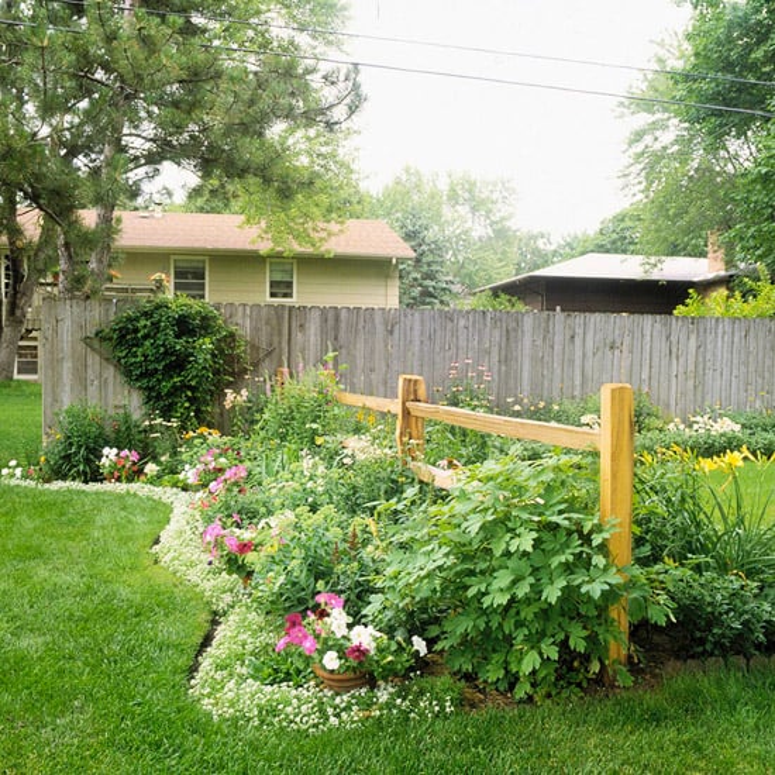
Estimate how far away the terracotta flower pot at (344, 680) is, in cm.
275.4
